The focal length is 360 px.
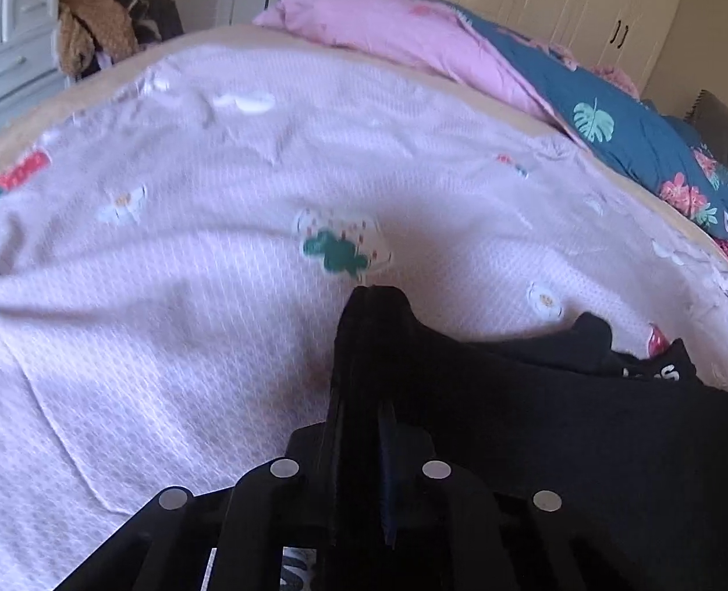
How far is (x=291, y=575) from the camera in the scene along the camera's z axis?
0.098 m

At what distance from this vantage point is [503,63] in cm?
73.6

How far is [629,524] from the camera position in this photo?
115 mm

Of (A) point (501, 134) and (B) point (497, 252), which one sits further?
(A) point (501, 134)

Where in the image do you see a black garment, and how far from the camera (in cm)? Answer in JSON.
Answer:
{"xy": [561, 438], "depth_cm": 14.1}

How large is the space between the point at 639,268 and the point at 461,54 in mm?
727

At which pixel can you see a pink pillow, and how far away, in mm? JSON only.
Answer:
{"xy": [388, 31], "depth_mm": 744}

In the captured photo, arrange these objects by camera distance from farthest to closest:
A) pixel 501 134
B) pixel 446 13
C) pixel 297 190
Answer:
pixel 446 13, pixel 501 134, pixel 297 190

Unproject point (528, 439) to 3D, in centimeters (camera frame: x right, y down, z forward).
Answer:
(7.3, 6.3, 13.7)

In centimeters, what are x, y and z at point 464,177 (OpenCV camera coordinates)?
(9.4, -11.0, 31.3)

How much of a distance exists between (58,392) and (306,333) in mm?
120

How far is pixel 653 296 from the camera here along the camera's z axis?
303 mm

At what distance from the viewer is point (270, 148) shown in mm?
273

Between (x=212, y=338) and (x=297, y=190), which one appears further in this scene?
(x=297, y=190)

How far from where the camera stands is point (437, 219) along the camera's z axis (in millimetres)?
255

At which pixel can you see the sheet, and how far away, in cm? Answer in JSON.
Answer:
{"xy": [155, 322], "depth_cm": 13.8}

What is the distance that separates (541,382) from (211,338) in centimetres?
15.7

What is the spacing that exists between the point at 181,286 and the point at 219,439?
0.075 meters

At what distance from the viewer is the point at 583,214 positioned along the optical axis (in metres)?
0.365

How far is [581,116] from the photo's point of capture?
688 millimetres
